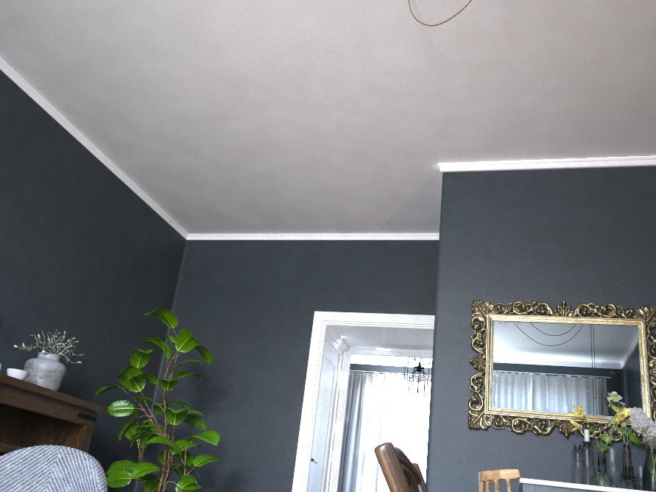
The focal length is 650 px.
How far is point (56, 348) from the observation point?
4388 mm

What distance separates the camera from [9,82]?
3.98 m

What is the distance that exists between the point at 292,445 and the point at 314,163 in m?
2.22

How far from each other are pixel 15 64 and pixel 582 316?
371 cm

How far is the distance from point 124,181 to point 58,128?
827 mm

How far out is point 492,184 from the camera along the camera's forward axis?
4.33 meters

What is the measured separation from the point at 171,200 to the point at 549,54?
331 cm

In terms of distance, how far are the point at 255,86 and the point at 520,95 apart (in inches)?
59.9

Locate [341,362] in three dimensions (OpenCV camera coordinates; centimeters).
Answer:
(12, 110, 617)

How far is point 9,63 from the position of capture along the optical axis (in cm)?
394

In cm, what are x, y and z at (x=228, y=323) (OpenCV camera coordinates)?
(-87, 68, 569)

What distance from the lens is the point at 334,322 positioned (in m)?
5.42

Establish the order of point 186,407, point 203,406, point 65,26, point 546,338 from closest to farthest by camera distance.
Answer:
1. point 65,26
2. point 546,338
3. point 186,407
4. point 203,406

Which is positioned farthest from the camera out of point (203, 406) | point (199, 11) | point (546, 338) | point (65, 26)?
point (203, 406)

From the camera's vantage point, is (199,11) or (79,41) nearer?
(199,11)

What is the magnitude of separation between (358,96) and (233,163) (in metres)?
1.29

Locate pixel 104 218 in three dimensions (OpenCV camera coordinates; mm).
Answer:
(-1697, -209, 4910)

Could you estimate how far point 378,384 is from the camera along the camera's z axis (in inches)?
385

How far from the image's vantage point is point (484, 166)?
172 inches

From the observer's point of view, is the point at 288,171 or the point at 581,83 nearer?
the point at 581,83

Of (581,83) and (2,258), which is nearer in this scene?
(581,83)

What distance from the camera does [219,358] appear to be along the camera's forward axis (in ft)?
18.3

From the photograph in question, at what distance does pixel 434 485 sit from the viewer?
368 centimetres
